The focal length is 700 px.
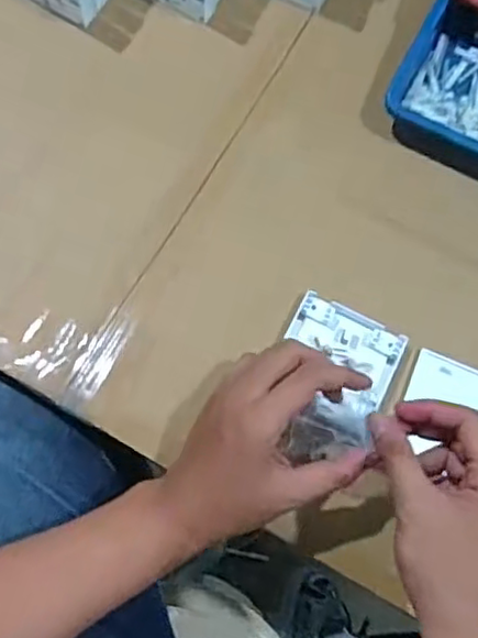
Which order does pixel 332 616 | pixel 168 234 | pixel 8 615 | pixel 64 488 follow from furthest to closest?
1. pixel 332 616
2. pixel 168 234
3. pixel 64 488
4. pixel 8 615

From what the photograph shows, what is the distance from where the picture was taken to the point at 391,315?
63.2 centimetres

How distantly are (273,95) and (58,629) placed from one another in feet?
1.501

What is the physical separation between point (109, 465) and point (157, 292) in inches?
5.71

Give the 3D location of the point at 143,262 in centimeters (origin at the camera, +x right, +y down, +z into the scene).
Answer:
(-7.9, -4.7, 57.0)

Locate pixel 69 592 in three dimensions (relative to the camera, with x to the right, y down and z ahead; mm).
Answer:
(-98, 157, 407)

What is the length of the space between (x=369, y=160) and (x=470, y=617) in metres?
0.377

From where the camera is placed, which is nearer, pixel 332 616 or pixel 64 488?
pixel 64 488

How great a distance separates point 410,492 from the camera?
0.409m

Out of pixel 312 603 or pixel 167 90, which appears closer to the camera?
pixel 167 90

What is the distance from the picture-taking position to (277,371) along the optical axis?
454 mm

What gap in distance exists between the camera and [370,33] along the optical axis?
64.4cm

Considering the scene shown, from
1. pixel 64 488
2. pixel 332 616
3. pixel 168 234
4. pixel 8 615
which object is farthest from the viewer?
pixel 332 616

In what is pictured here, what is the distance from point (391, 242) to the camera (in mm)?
623

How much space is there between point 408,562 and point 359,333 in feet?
0.625

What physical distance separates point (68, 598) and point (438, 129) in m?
0.458

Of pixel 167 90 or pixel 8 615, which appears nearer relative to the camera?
pixel 8 615

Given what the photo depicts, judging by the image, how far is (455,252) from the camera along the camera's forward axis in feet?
1.987

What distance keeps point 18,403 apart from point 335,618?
0.685m

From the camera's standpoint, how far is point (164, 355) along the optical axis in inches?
22.62

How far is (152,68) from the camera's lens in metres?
0.626

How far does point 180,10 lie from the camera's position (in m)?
0.639

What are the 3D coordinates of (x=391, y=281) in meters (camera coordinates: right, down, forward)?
(0.137, -0.034, 0.628)
